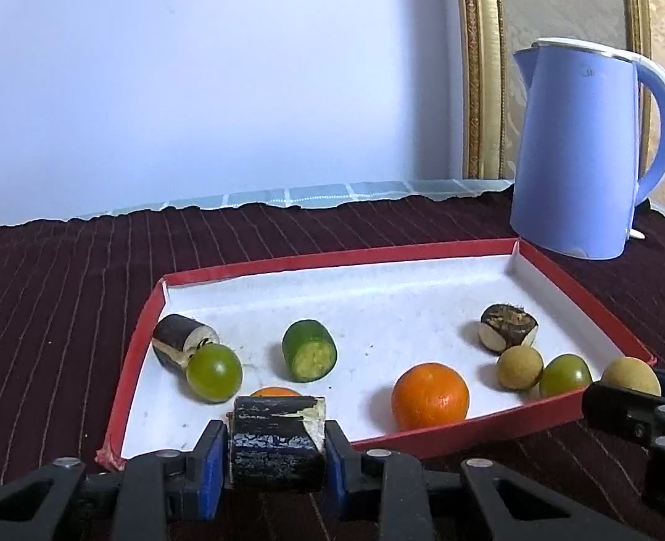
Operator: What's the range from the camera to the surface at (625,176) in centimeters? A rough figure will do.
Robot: 44 cm
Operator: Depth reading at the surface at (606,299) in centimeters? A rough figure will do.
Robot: 38 cm
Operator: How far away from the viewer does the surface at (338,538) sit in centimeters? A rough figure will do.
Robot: 19 cm
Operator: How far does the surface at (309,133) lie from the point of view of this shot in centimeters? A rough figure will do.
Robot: 89 cm
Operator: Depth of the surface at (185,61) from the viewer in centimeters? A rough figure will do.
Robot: 82 cm
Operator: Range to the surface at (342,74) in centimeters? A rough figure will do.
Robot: 84 cm
